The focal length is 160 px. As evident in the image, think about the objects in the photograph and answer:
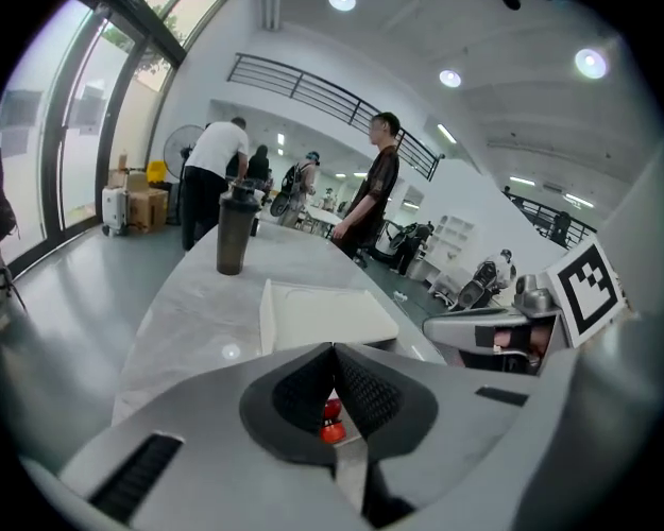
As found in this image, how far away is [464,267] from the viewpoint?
121.96 inches

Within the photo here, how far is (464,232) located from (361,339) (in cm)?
445.7

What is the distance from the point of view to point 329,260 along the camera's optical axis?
737mm

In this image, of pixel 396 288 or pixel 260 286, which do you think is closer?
pixel 260 286

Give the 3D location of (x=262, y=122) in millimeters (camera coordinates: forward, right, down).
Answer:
(3372, -1913, -3972)

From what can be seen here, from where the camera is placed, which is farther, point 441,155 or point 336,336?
point 441,155

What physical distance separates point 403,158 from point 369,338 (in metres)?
5.338

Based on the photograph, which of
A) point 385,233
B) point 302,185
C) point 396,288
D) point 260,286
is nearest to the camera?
point 260,286

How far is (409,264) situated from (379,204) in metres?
3.532

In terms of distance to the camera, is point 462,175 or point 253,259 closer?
point 253,259

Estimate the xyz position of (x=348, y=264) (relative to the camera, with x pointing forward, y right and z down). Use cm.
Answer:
(79.2, 8.4, -0.3)

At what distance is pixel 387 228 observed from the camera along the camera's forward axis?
4.110m

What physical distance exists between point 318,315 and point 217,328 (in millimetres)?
180

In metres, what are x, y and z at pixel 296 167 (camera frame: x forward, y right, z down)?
(2.269, -0.551, -1.550)

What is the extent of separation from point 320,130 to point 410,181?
9.870 feet

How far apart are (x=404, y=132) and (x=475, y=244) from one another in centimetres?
359.2

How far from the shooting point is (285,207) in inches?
97.33

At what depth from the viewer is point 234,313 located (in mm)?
279

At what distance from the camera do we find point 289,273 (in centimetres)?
49.8

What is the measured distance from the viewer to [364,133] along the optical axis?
3.441m

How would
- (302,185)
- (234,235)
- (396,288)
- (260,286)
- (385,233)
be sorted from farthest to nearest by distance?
1. (385,233)
2. (396,288)
3. (302,185)
4. (260,286)
5. (234,235)

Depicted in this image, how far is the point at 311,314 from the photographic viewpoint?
0.262 m

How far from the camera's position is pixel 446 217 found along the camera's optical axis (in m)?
3.756
